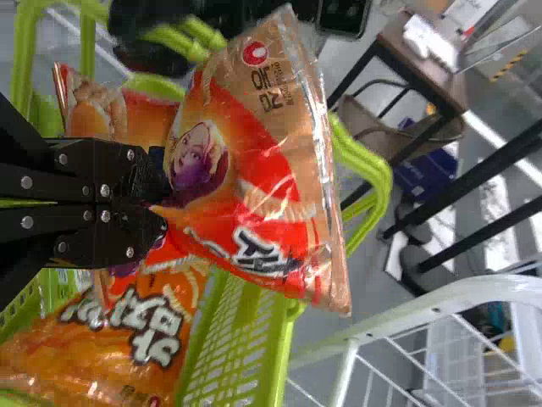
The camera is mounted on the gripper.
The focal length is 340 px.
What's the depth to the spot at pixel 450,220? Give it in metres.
Looks like 2.62 metres.
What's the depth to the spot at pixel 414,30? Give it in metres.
Looks like 1.17 metres.
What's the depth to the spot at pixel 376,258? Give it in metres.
Looks like 1.93 metres.
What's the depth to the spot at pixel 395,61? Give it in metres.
Looks like 1.01 metres.
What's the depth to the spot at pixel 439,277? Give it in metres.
Looks like 2.04 metres.
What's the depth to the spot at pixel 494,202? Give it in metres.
Looks like 3.21 metres.
